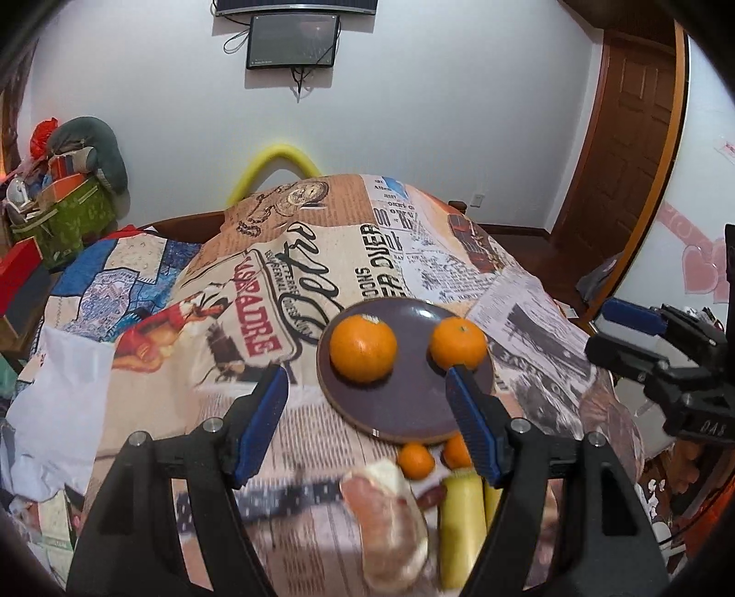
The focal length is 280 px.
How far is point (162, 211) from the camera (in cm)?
119.2
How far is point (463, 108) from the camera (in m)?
1.275
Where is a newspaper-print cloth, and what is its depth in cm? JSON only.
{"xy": [299, 251], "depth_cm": 43.6}
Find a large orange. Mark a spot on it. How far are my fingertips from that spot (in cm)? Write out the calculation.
Where the fingertips would meet: at (368, 370), depth ≈ 13.1 cm
Large orange: at (363, 345), depth ≈ 25.5 cm
Forward = object depth - fingertip depth = 25.5 - 13.1 = 12.4 cm
Right of the fingertips ≈ -0.5 cm
Down from the fingertips ≈ 1.0 cm
Distance = √(forward² + right² + down²) = √(12.4² + (-0.5)² + 1.0²) = 12.5 cm
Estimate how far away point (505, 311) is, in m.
0.395
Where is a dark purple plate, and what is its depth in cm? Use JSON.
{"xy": [407, 407], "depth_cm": 26.0}
